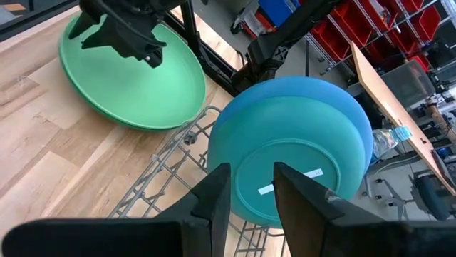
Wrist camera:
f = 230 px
- I need to center on the blue plate at (345, 107). Shift left or right?
- Right
- How far is the blue plate at (345, 107) beyond where the jaws currently end, along the gripper axis?
- 21 cm
- Along the gripper's pointing direction, would the teal plate at (301, 152) lie beyond a 40 cm advance?
- No
- In this picture, the teal plate at (301, 152) is left of the gripper or right?
- Right
